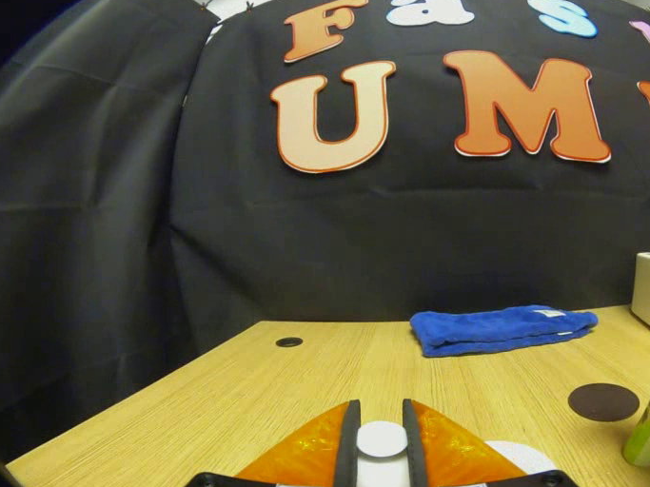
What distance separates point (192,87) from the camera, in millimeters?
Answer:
815 mm
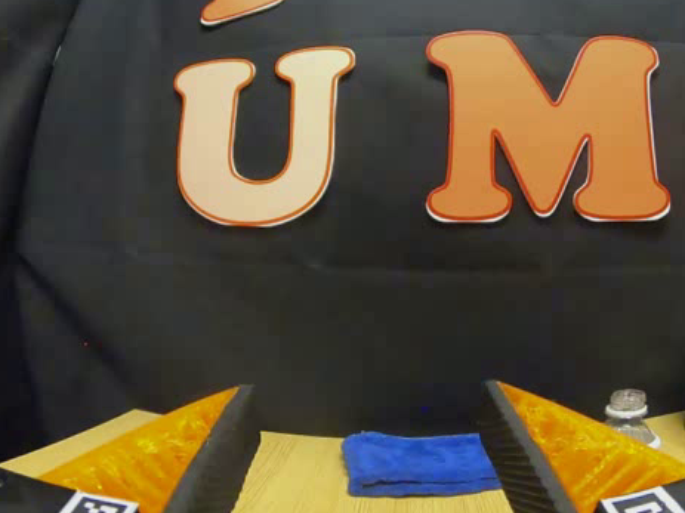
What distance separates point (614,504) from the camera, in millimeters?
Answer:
70 mm
